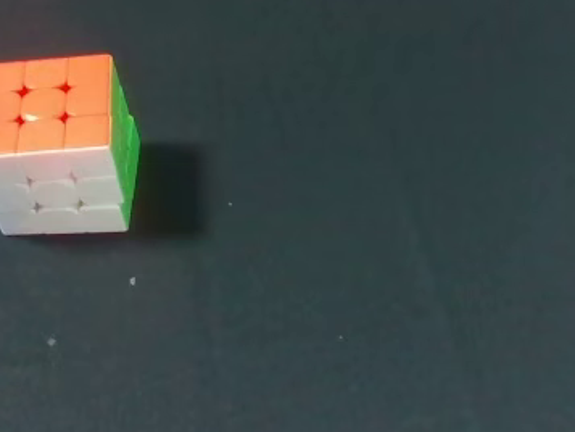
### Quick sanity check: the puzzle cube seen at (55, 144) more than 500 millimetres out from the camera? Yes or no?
no

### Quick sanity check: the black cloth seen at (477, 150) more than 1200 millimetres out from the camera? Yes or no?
no

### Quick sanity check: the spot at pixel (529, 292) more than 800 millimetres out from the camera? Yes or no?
no

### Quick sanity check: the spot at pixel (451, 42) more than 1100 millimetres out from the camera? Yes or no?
no

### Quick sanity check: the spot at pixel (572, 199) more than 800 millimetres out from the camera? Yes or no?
no

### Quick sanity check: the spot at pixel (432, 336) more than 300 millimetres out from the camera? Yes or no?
yes

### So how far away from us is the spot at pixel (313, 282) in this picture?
437 millimetres

